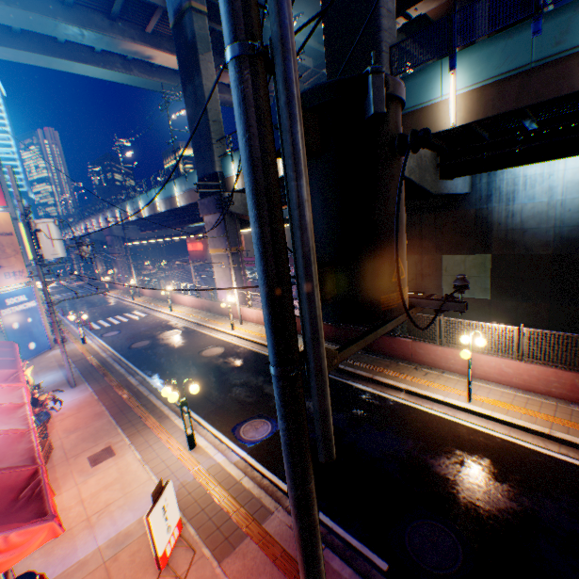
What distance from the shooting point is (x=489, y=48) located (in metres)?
10.5

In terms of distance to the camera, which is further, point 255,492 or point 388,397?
point 388,397

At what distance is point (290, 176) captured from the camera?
1.72m

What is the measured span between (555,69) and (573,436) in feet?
36.2

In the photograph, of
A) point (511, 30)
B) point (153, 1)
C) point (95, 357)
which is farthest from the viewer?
point (153, 1)

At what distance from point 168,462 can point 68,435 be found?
186 inches

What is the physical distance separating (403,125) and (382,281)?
45.3 ft

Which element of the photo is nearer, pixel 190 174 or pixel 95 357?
pixel 95 357

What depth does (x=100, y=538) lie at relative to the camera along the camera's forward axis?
6.77 meters

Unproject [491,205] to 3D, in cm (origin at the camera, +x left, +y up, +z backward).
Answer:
(-1269, 526, -1884)

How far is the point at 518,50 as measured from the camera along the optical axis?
32.8 ft

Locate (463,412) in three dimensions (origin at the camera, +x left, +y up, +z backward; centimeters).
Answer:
(-563, -398, -970)

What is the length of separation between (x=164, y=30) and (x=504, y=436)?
3745 cm

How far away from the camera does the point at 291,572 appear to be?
564 cm

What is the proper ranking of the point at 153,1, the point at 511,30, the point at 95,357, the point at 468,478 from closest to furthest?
the point at 468,478, the point at 511,30, the point at 95,357, the point at 153,1

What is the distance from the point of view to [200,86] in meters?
21.9

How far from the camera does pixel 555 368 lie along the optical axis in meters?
9.41

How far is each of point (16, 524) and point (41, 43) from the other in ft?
124

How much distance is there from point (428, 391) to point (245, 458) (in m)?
6.70

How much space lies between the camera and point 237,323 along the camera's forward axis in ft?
70.1

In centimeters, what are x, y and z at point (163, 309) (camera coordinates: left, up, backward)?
(1190, -186, -2846)

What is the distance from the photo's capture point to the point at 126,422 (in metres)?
11.1
